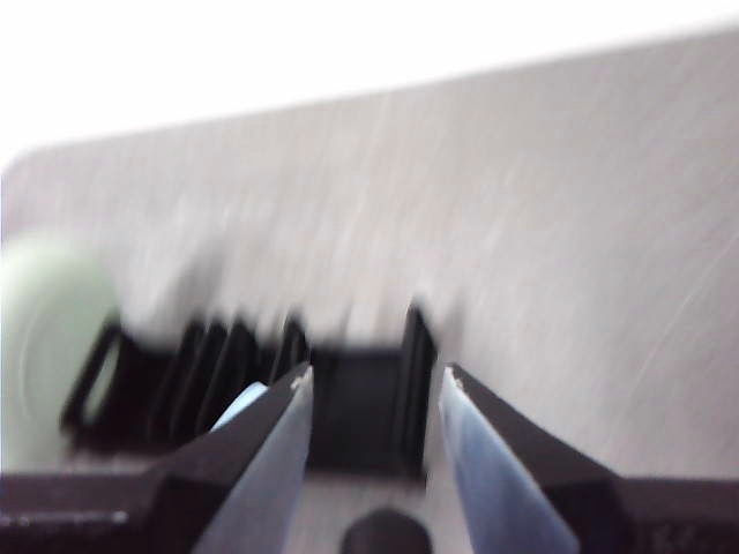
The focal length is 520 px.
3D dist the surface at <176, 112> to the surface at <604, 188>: 65.8 centimeters.
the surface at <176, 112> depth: 83.6 centimeters.
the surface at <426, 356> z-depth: 43.1 centimeters.
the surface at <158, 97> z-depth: 81.6 centimeters.
